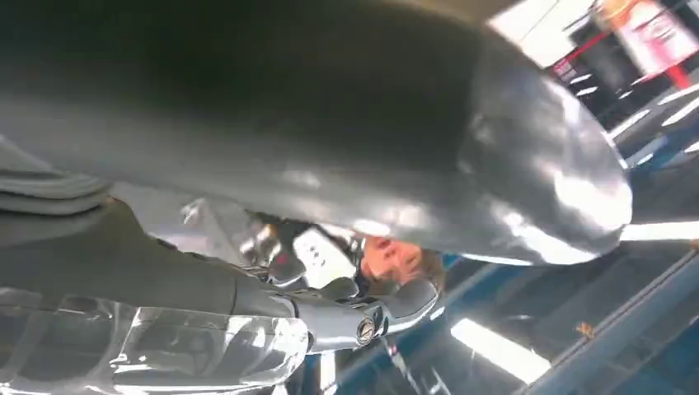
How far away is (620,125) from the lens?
492.9 centimetres

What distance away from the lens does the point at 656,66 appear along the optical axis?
66.9 cm

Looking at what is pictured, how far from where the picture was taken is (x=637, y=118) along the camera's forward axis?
4.893 meters

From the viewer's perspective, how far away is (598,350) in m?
2.079

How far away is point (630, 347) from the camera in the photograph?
6.734 feet

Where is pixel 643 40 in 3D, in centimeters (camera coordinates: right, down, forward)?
(55.0, -30.1, 66.3)

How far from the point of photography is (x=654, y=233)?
2886mm

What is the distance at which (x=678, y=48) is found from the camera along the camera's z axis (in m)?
0.638

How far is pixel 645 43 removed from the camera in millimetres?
663

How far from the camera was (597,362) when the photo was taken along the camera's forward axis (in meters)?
2.066
